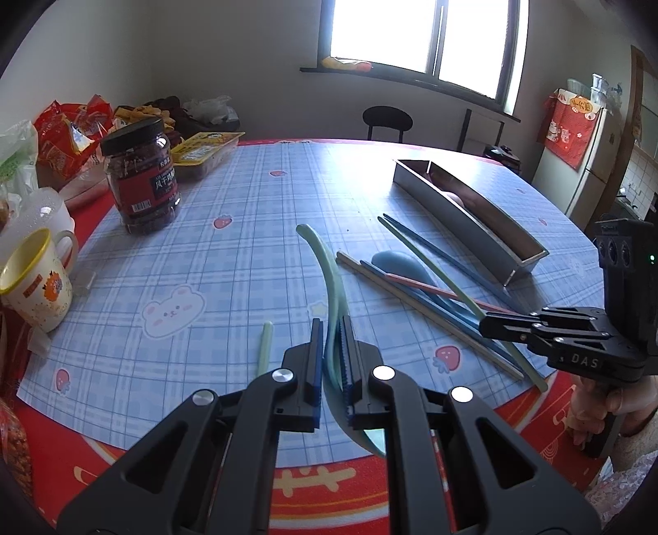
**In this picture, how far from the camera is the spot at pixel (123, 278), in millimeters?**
It's about 215 mm away.

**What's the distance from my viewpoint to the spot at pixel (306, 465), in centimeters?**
I'd say 12.2 cm.

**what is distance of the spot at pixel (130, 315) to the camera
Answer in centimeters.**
It's about 18.5 cm away.

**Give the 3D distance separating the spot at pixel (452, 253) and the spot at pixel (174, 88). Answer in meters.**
Close to 1.394 m.

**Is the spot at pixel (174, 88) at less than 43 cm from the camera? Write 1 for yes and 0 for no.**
0

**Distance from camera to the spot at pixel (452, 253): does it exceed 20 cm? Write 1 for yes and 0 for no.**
1

